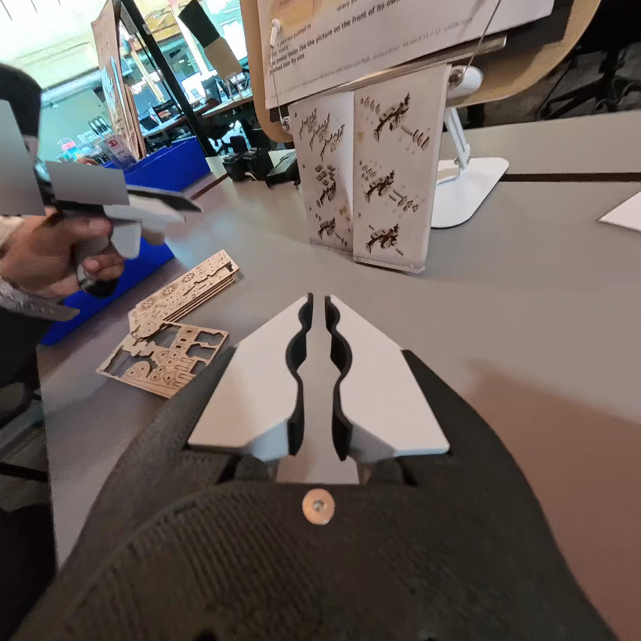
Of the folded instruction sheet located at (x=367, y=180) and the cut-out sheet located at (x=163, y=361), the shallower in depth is the folded instruction sheet.
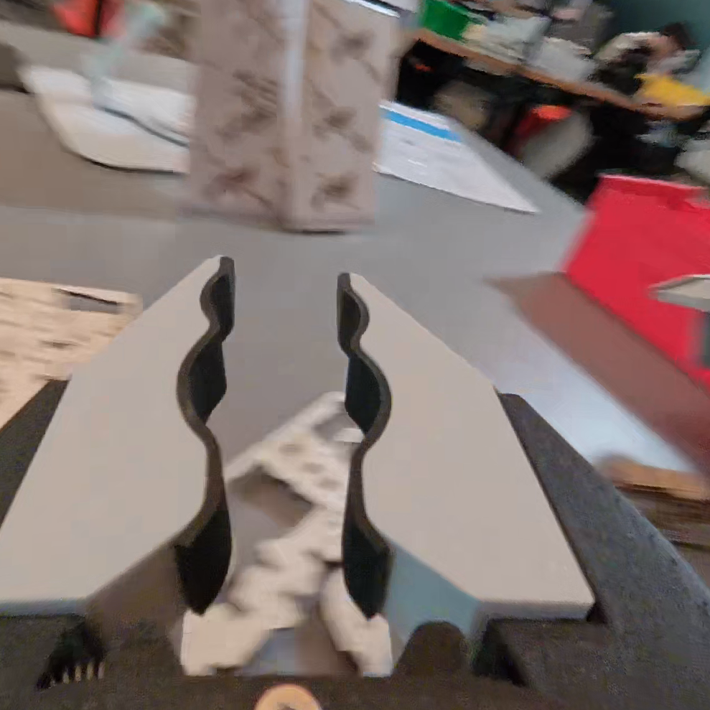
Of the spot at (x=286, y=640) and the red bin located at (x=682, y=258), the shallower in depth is the spot at (x=286, y=640).
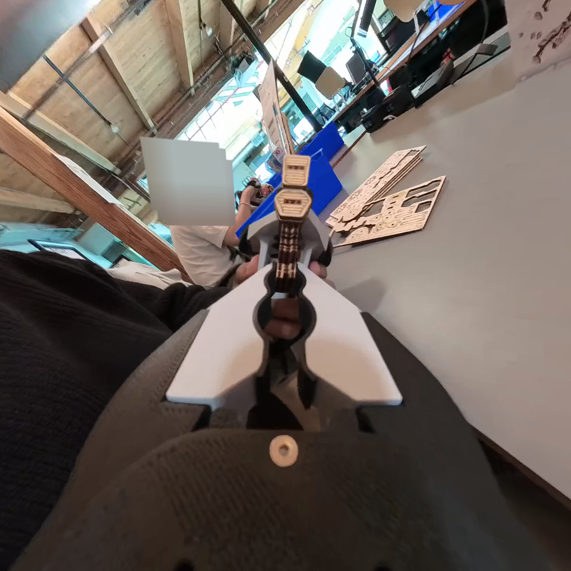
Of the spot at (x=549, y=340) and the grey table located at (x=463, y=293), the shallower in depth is the spot at (x=549, y=340).
